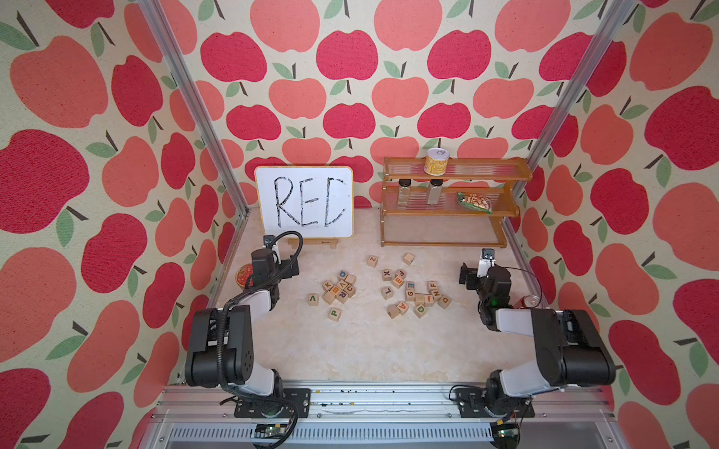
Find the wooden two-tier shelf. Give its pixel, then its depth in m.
(474, 186), 1.171 m
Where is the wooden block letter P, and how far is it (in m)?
(334, 314), 0.889 m
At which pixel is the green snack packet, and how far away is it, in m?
(478, 202), 0.965 m
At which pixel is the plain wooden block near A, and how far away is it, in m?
(393, 311), 0.909 m
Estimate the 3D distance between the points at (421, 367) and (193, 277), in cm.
76.7
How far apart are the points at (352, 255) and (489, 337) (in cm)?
54.5
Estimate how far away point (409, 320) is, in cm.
90.9
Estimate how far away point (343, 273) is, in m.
0.991
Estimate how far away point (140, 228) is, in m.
0.683
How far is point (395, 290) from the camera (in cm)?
96.9
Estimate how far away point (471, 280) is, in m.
0.844
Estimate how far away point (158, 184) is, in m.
0.743
